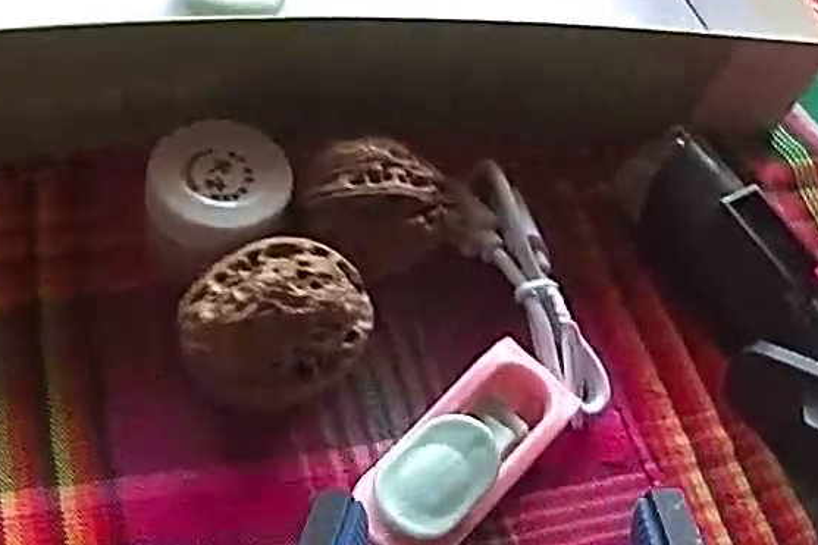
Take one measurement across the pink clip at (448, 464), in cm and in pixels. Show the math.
True span ≈ 1.8 cm
Edge pixels: (410, 429), (493, 506)
Apparent span = sqrt((493 - 410)^2 + (506 - 429)^2) = 113 px
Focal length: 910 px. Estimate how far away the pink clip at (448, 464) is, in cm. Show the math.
Distance = focal length * true span / apparent span = 910 * 1.8 / 113 = 14.5 cm
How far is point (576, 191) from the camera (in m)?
0.209
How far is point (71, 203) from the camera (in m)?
0.163
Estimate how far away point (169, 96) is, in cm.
16.2
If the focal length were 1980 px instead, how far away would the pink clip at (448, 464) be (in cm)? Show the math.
Distance = focal length * true span / apparent span = 1980 * 1.8 / 113 = 31.5 cm
